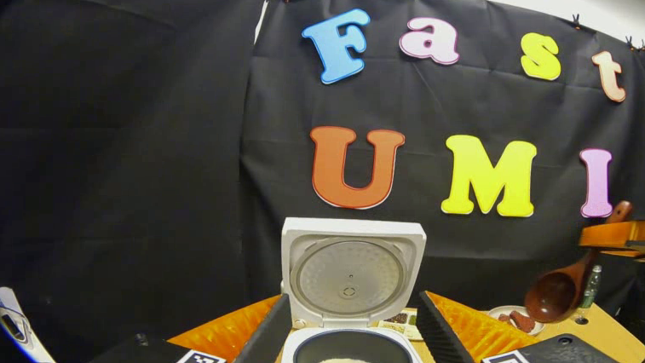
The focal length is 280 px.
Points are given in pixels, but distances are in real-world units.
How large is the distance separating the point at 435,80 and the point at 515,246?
2.302 feet

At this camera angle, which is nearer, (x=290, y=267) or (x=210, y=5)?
(x=290, y=267)

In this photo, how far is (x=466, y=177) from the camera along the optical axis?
2.542ft

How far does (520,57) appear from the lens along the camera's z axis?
68.7 cm

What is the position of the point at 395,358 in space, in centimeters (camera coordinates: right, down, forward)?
(11.2, 35.3, 36.7)

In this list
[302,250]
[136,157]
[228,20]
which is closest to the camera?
[302,250]

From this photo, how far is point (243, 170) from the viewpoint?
925 mm

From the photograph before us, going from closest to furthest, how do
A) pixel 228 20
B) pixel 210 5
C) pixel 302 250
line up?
pixel 302 250 < pixel 210 5 < pixel 228 20

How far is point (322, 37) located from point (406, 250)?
0.874 m

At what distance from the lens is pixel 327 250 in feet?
1.302

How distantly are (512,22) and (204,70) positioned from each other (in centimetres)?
112.8

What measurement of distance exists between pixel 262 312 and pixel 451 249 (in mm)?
799

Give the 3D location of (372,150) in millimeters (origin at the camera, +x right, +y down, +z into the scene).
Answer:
(160, -113, 854)

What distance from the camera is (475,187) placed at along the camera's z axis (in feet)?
2.508

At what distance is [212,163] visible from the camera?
2.627ft

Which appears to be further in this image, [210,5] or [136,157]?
[210,5]

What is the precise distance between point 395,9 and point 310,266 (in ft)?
3.294

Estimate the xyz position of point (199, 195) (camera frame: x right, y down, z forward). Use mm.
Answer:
(-375, 49, 767)

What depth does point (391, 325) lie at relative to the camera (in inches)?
23.90

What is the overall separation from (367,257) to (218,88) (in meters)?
0.728

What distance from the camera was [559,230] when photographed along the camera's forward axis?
0.661 m

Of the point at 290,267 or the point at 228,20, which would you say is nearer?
the point at 290,267

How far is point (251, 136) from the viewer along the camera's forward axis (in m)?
0.910
